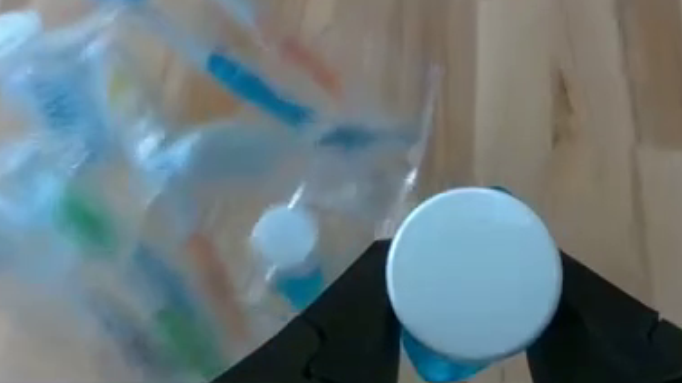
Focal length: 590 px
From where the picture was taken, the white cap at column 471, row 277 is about 7.5cm away.
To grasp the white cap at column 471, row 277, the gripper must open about 2.3cm.
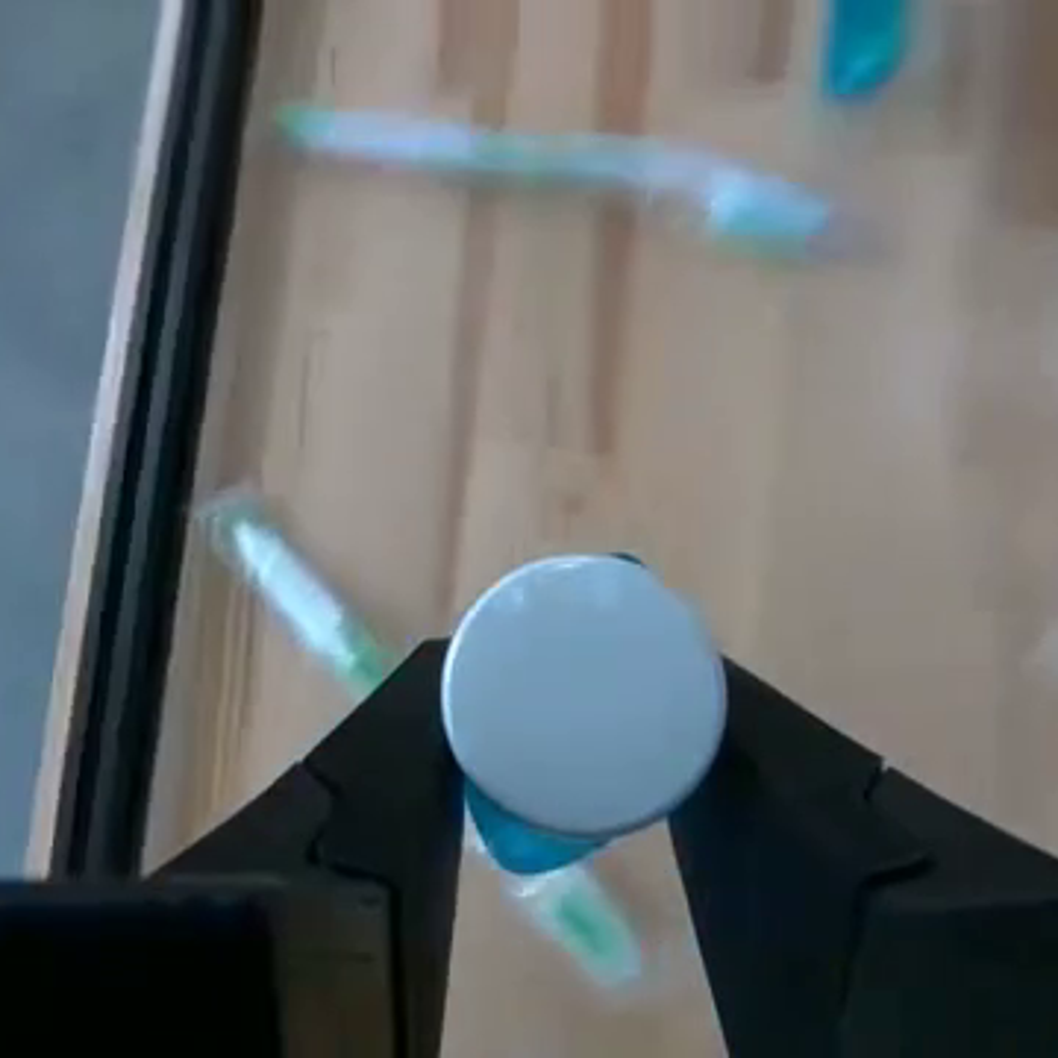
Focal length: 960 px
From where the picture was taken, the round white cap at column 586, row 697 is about 7.6cm away.
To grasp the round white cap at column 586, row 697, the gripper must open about 2.2cm.
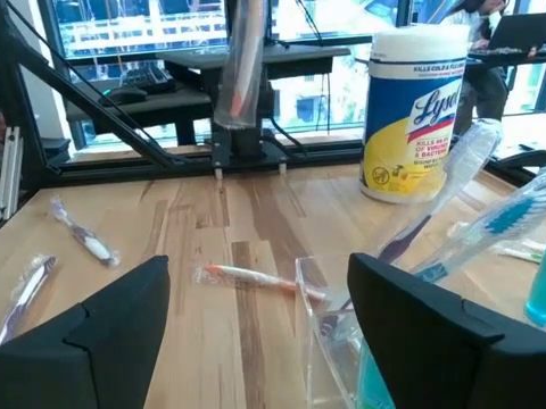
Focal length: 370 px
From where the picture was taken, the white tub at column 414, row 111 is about 43.4cm away.
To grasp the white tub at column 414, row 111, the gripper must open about 10.3cm.
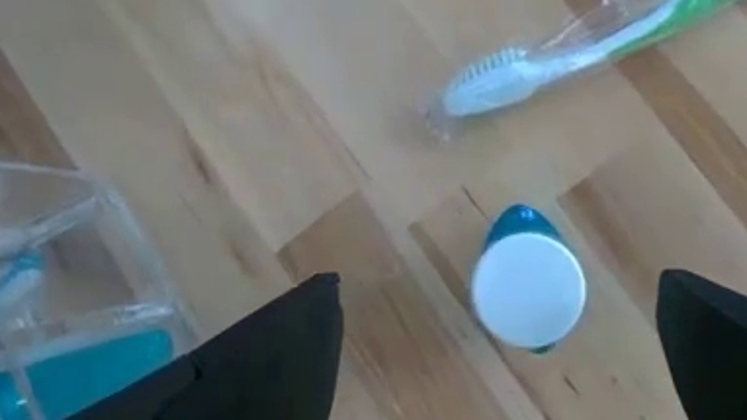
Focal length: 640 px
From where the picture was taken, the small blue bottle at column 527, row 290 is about 12.4cm away.
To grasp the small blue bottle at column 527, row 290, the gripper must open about 2.4cm.
